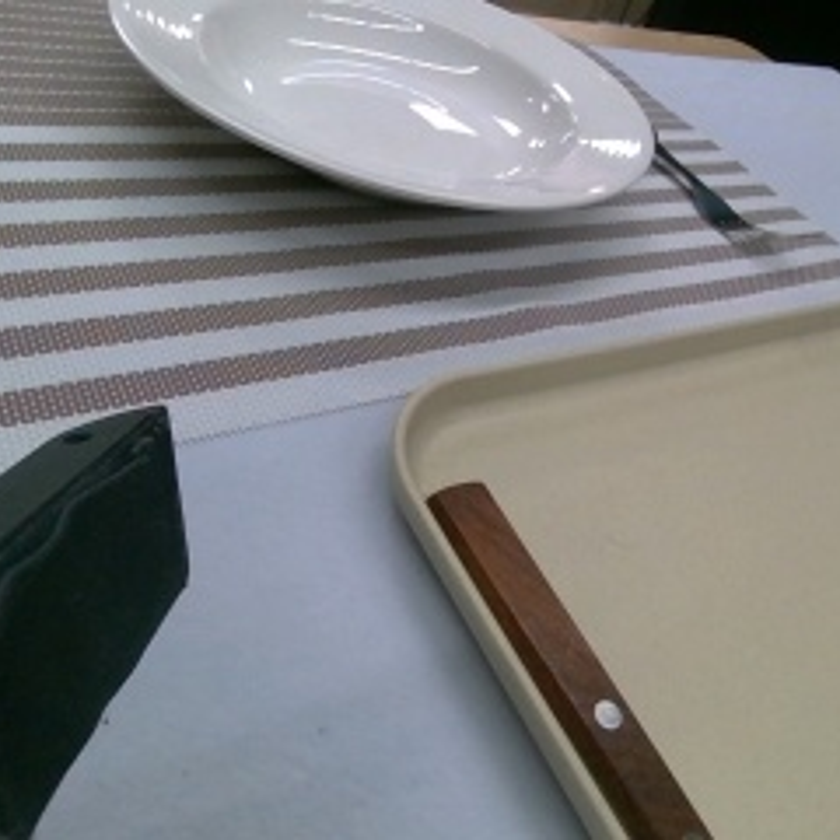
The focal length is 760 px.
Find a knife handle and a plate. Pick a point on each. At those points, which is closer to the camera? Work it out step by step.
Knife handle: at (568, 666), depth ≈ 15.5 cm
Plate: at (383, 96), depth ≈ 33.9 cm
Comparison: 15.5 < 33.9
Closer: knife handle
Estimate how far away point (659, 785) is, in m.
0.144
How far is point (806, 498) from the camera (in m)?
0.232
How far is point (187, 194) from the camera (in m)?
0.254
